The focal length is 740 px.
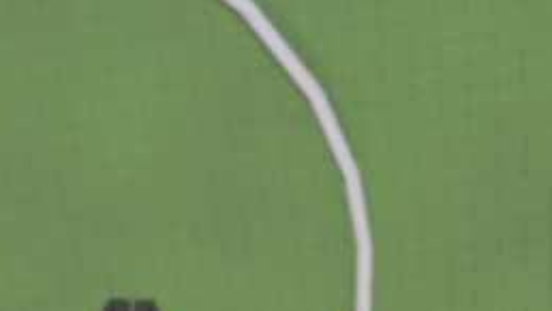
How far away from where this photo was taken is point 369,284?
0.258 metres

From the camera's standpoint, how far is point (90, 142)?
0.228 m

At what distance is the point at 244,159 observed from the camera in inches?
9.33

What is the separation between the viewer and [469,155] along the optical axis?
0.245 metres

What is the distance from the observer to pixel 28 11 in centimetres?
20.7
